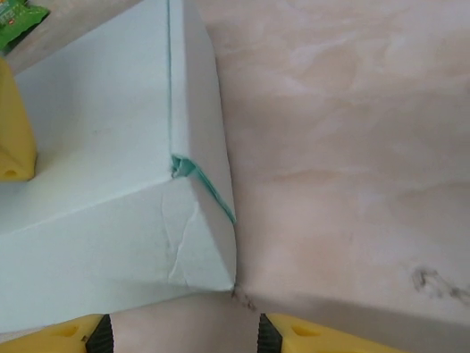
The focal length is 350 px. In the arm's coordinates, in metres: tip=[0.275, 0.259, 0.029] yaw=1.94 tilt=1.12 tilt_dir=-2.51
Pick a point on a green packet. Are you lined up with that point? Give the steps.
Green packet: at (19, 15)
Spot straight below the gripper: (218, 346)
Offset right in the image ≈ -0.182 m
Offset up in the image ≈ 0.317 m
Image right, in the arm's axes = (cos(yaw), sin(yaw)) = (cos(1.94), sin(1.94)) = (-0.361, 0.933)
Image up, in the arm's axes = (-sin(yaw), cos(yaw)) = (-0.933, -0.361)
Move = offset right * image right + offset up * image up = -0.182 * (-0.361, 0.933) + 0.317 * (-0.933, -0.361) = (-0.230, -0.284) m
New position = tip + move = (0.275, 0.259) + (-0.230, -0.284) = (0.045, -0.025) m
Distance to move = sqrt((-0.230)^2 + (-0.284)^2) = 0.365 m
Lined up (within 0.02 m)? 0.365 >= 0.02, so no
